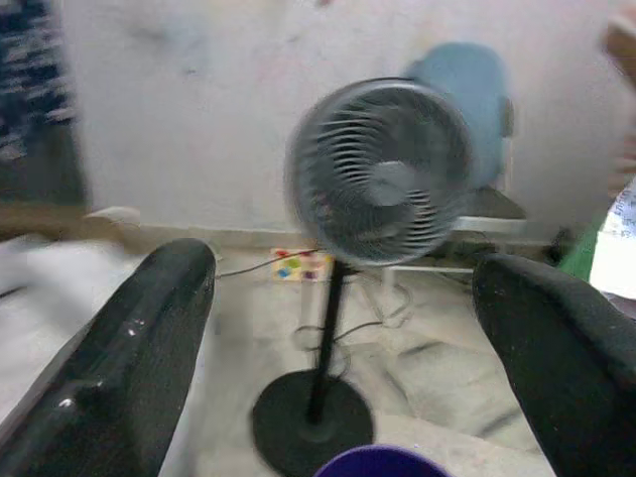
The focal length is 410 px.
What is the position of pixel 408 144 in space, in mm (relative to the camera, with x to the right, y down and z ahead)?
(123, -128, 559)

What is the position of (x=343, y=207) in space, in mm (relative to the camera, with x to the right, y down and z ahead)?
(35, -44, 586)

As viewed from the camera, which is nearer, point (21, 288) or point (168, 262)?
point (168, 262)

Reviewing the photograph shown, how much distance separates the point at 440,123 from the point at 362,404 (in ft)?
2.392

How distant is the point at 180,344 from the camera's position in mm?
76

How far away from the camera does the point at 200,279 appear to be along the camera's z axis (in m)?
0.086

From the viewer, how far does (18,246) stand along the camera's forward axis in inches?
8.60

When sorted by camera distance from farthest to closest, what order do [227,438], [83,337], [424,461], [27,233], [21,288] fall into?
[227,438] → [424,461] → [27,233] → [21,288] → [83,337]

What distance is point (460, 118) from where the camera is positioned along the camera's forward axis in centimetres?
55.6

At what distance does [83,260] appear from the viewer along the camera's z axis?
0.241 metres

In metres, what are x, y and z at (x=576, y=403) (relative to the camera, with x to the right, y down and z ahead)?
(0.042, 0.027, 0.066)

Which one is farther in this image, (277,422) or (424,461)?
(277,422)

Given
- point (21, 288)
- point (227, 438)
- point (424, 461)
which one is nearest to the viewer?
point (21, 288)

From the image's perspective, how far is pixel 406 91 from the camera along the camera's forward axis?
1.731 ft

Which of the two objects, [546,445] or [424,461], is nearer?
[546,445]

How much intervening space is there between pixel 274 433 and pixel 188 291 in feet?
3.090

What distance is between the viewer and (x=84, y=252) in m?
0.250

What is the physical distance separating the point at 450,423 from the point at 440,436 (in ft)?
0.169

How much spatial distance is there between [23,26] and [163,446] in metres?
1.120

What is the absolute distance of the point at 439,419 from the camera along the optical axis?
102.5cm

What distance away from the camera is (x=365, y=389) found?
3.510ft

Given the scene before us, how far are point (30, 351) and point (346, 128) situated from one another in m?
0.433

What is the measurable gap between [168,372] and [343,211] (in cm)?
52.5
